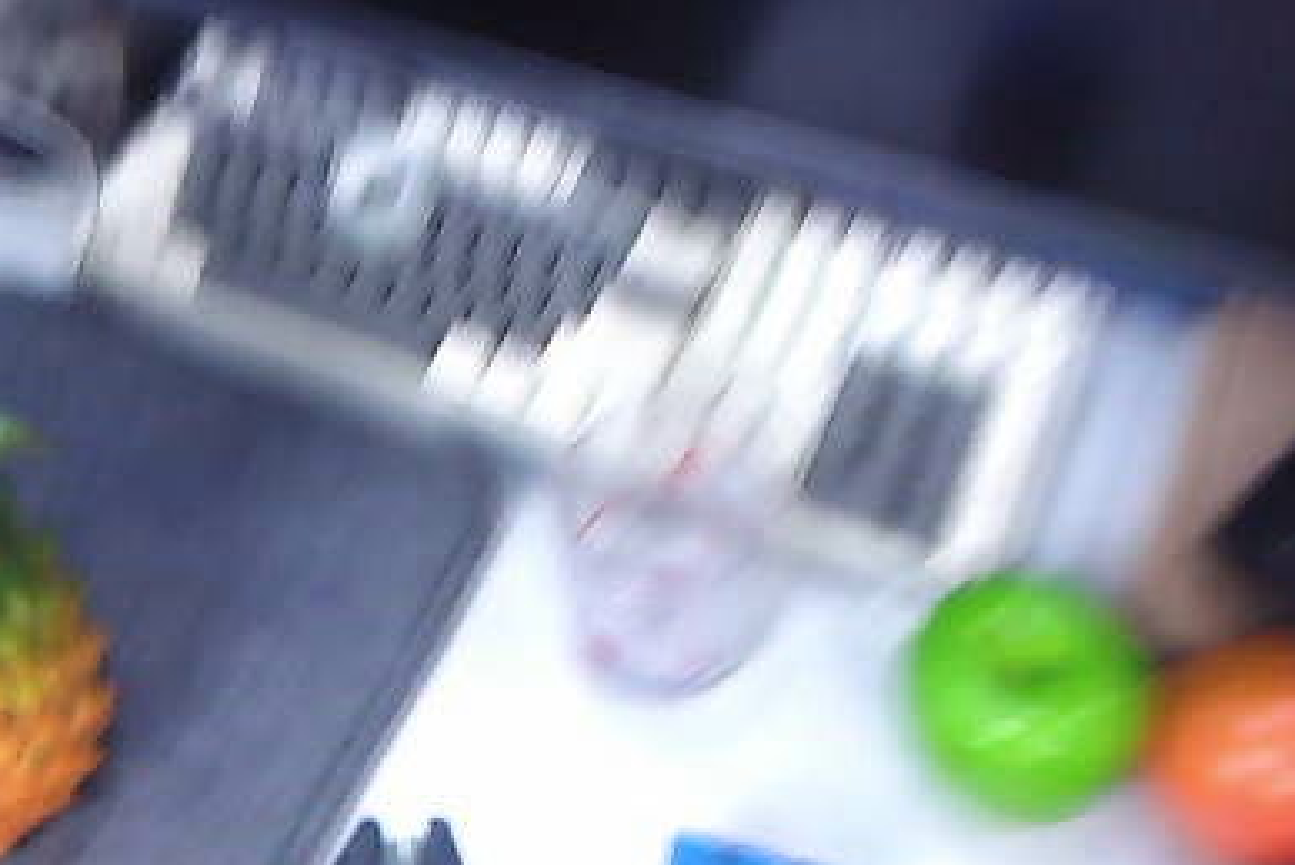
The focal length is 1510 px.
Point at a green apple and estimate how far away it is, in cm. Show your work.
Position in the image: (1032, 679)
Edge pixels: (935, 761), (1121, 621)
Size in the image = sqrt((1121 - 935)^2 + (761 - 621)^2) = 233 px
Real size: about 8.2 cm
Depth = focal length * real size / size in the image = 1510 * 8.2 / 233 = 53.1 cm
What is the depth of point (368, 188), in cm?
69.2
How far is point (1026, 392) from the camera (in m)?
0.611
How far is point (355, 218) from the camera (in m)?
0.692
